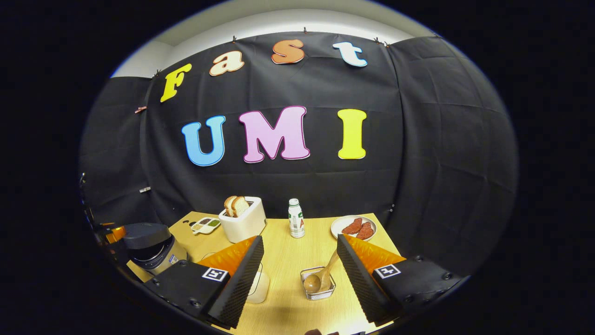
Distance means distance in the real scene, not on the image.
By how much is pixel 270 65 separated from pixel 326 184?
0.867 meters

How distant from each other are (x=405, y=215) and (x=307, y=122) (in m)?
0.891

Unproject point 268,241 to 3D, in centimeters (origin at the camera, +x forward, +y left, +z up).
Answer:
(56.7, 12.8, -34.4)

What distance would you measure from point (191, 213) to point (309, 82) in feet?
3.983

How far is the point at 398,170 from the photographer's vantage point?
2.594ft

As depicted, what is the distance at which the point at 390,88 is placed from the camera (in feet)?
2.212

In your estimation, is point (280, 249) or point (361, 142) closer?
point (280, 249)

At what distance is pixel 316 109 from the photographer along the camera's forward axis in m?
0.720

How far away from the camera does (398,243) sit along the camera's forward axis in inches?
29.40

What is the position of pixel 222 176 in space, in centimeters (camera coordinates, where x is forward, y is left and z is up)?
(80.0, 44.4, -3.6)

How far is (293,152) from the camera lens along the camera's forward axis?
772 millimetres

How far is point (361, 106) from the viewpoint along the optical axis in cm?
71.1

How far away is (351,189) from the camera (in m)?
0.816

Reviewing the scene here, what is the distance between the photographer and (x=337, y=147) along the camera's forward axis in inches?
30.07

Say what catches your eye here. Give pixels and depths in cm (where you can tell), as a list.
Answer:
- white rice container [258, 286]
- small bottle [295, 218]: 55.7 cm
- wire chopstick holder [319, 295]
- wooden table [288, 260]: 44.6 cm
- cooker [148, 242]
- divided dish [204, 225]: 64.5 cm

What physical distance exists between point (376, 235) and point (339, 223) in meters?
0.192

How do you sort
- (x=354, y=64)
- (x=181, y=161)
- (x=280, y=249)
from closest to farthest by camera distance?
1. (x=280, y=249)
2. (x=354, y=64)
3. (x=181, y=161)

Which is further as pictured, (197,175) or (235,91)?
(197,175)
